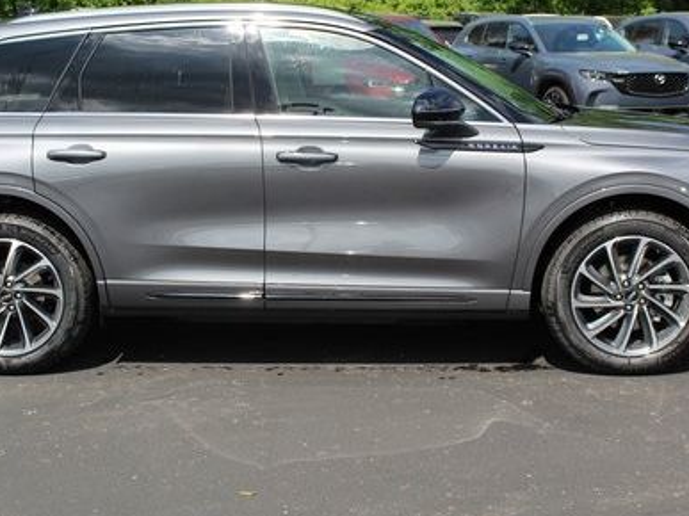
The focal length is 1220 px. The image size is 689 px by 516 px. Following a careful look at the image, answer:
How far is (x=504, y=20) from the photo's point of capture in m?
17.4

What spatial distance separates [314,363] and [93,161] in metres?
1.42

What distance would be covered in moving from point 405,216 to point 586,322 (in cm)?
97

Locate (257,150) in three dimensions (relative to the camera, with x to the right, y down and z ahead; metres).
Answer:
(-0.40, -0.49, 5.51)

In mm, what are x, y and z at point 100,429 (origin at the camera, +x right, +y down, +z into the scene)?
(-986, 694, 4949)

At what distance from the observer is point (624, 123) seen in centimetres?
592

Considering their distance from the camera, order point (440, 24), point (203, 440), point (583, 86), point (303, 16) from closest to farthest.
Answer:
1. point (203, 440)
2. point (303, 16)
3. point (583, 86)
4. point (440, 24)

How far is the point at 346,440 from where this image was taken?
4.81 m

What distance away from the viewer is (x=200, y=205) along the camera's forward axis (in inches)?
219

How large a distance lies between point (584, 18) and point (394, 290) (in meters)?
12.5

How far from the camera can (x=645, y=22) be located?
18563 mm

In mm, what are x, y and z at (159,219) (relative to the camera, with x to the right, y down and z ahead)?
(-847, -175, 5573)

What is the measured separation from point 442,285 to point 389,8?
35.7m

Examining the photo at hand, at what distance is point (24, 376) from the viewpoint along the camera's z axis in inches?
225

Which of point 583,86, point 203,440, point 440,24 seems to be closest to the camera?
point 203,440

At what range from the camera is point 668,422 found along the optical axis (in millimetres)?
4998

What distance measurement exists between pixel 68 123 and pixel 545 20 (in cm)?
1231

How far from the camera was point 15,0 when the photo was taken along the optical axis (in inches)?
1490

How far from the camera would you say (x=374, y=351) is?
608 cm

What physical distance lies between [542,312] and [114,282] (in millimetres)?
1982

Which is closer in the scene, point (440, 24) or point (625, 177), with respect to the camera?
point (625, 177)

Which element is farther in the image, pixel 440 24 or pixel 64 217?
pixel 440 24

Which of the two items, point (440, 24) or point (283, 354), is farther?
point (440, 24)
